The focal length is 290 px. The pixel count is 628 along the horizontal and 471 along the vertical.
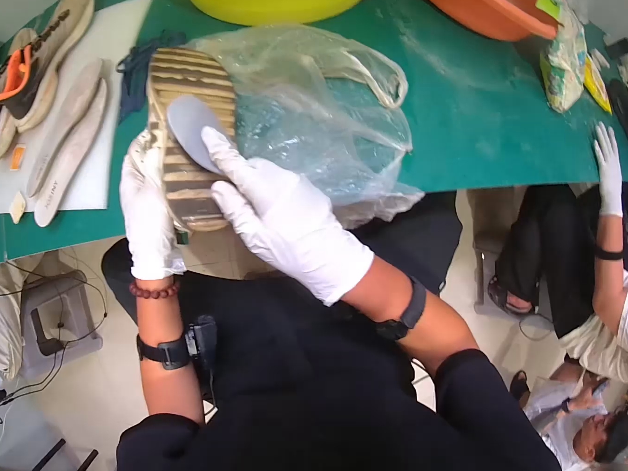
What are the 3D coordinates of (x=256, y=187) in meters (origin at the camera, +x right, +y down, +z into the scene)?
(-0.045, -0.038, 0.218)

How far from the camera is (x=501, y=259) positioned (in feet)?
2.890

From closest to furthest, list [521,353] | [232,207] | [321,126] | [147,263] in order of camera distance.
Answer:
[232,207] → [147,263] → [321,126] → [521,353]

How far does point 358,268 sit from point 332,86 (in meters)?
0.235

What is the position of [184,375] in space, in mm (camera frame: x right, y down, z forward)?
(-157, 170, 291)

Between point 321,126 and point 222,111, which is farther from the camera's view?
point 321,126

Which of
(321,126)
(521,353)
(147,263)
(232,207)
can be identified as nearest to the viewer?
(232,207)

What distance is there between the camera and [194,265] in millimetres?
998

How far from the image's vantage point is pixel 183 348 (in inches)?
11.73

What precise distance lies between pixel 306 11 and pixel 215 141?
9.59 inches

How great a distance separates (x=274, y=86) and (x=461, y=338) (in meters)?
0.378

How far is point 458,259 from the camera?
1179 mm

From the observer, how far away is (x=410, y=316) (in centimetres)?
26.6

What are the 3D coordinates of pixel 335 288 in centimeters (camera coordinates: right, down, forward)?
(1.8, 4.5, 23.9)

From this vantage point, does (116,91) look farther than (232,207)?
Yes

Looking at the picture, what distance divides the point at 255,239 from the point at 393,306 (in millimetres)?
144

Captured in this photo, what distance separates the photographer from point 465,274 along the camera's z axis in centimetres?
116.7

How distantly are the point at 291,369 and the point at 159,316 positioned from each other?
22.7 cm

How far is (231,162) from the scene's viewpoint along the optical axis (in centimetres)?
22.5

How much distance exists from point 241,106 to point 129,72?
18.5 cm

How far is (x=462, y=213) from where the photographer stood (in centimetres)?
112.1

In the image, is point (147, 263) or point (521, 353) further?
point (521, 353)

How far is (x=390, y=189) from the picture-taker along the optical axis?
337 millimetres
